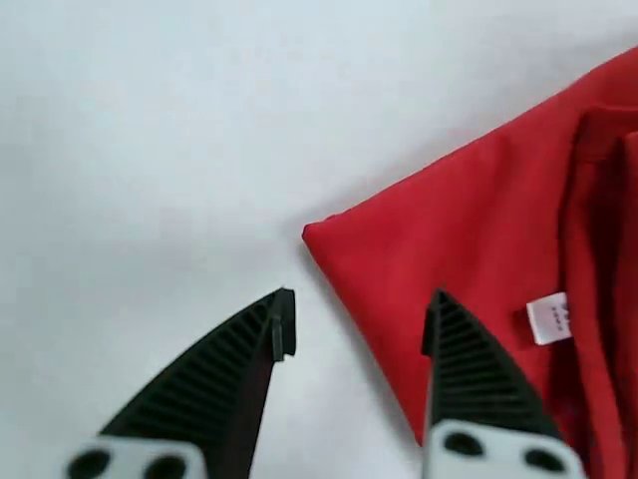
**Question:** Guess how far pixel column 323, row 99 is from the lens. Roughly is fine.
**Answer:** 0.19 m

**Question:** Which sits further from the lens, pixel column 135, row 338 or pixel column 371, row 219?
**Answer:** pixel column 135, row 338

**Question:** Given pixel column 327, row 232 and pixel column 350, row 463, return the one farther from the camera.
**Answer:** pixel column 350, row 463

